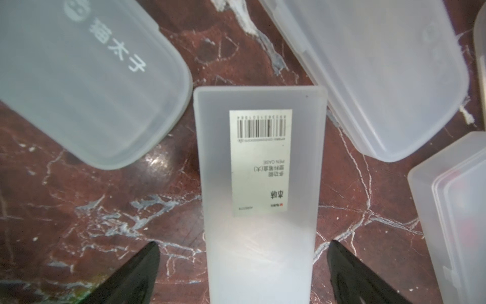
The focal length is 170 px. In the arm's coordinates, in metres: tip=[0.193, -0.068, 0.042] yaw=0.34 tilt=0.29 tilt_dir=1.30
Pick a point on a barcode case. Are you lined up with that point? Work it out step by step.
Barcode case: pixel (258, 263)
Where the gripper would land: (240, 236)
Error right in the picture ≈ 0.012 m
Error up in the picture ≈ -0.020 m
Picture right, in the arm's axes = (cos(yaw), sin(yaw)) = (cos(0.34), sin(0.34)) = (0.943, 0.333)
Picture up, in the arm's axes = (-sin(yaw), cos(yaw)) = (-0.333, 0.943)
Move = error right × picture right + error up × picture up = 0.012 × (0.943, 0.333) + (-0.020) × (-0.333, 0.943) = (0.018, -0.015) m
Target = tip + move = (0.193, -0.068) + (0.018, -0.015) = (0.211, -0.083) m
Length of the move = √(0.018² + (-0.015)²) = 0.023 m
Lined up (within 0.02 m)? 0.023 ≥ 0.02, so no
